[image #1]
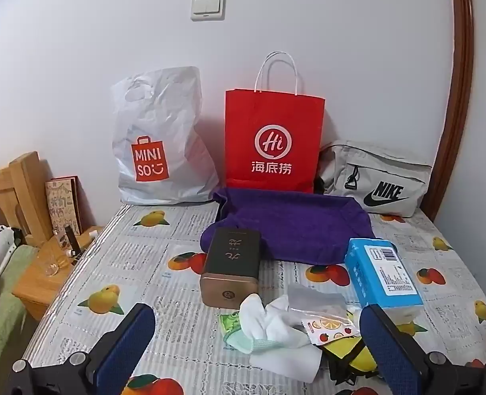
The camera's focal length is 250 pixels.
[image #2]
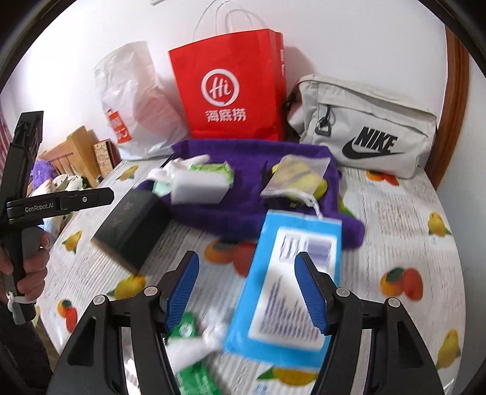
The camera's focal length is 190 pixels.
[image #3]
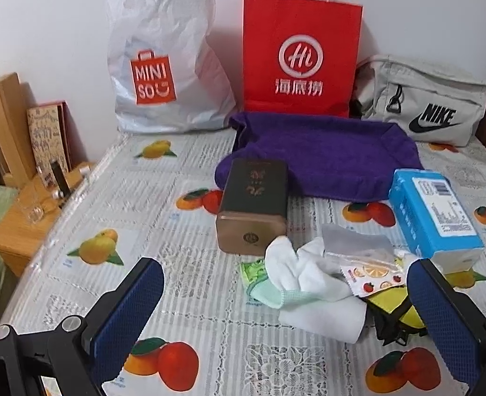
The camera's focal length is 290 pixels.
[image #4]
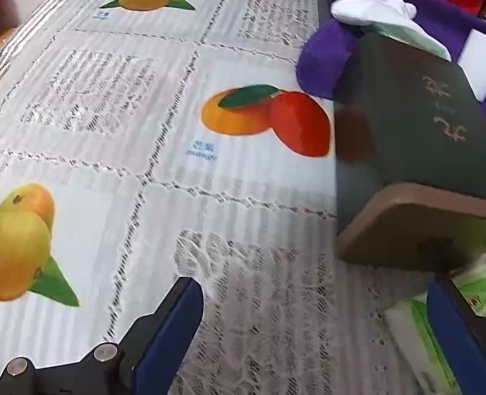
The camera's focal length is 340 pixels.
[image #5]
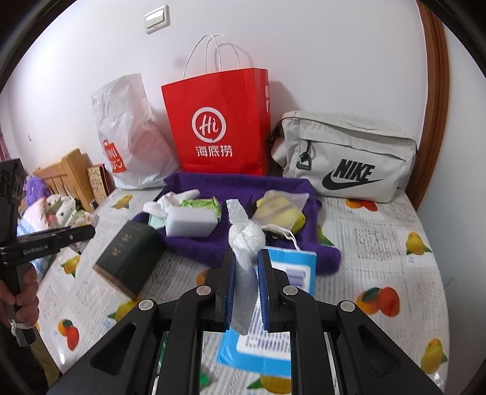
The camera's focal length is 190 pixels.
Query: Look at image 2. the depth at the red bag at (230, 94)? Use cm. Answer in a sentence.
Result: That's 33.0 cm.
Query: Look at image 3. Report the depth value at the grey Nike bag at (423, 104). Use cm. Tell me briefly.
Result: Somewhere near 50.5 cm.
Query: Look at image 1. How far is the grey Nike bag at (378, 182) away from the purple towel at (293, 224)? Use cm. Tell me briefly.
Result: Best guess: 25.9 cm.
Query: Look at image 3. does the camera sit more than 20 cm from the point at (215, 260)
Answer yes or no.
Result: yes
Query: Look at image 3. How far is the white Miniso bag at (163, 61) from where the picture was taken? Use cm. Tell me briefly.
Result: Looks like 45.0 cm.
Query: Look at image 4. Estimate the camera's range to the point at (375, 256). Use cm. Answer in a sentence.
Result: It's roughly 15.5 cm from the lens.
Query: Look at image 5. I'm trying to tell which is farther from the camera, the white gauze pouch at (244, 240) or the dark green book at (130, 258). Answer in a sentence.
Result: The farther one is the dark green book.
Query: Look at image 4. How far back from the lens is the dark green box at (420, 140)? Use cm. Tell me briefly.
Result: 13.1 cm from the camera.
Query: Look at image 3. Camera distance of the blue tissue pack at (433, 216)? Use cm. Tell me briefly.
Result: 30.9 cm from the camera.
